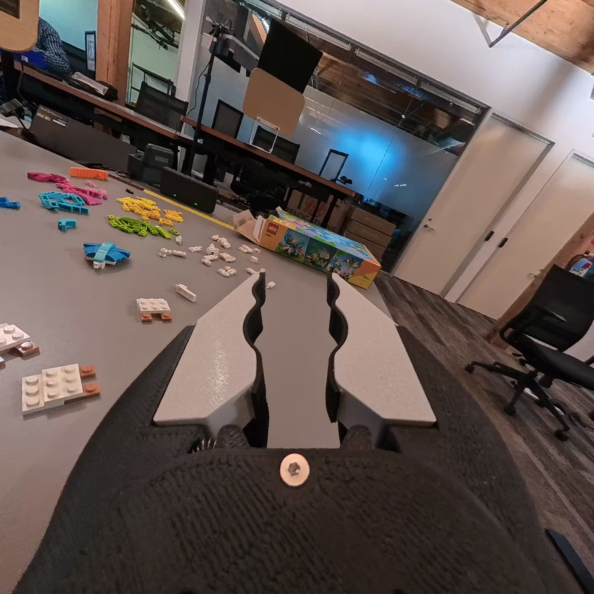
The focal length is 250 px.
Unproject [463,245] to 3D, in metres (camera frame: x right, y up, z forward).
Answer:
(2.586, 0.803, 3.862)

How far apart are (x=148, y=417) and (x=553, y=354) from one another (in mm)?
2492

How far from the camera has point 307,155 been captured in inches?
143.96

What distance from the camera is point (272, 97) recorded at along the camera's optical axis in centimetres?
147.1

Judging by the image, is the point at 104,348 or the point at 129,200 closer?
the point at 104,348

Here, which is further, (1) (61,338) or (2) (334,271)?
(2) (334,271)

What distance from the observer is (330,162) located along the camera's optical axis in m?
2.414

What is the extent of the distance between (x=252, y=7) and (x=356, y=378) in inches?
185.51

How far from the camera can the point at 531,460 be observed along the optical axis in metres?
1.392

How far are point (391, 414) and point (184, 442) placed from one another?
5.1cm

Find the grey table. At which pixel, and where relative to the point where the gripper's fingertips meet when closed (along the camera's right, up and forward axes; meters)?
(64, 295), offset (-0.197, -0.013, 0.058)

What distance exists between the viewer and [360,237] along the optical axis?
397.8 cm

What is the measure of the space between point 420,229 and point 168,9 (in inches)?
179.93

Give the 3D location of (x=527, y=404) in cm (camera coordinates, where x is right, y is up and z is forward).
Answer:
(183.3, -85.3, 197.8)

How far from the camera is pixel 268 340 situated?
10.48 inches

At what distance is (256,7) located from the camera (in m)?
3.054

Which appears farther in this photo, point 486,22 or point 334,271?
point 486,22

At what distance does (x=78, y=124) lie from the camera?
2.050 feet
